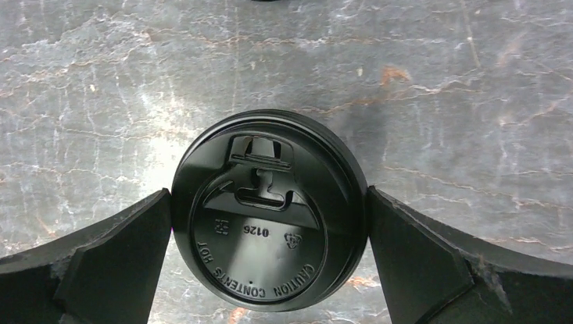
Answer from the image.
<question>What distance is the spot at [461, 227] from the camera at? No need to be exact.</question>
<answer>Around 24cm</answer>
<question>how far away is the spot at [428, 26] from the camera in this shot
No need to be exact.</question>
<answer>Around 22cm</answer>
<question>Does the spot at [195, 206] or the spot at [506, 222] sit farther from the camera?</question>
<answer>The spot at [506, 222]</answer>
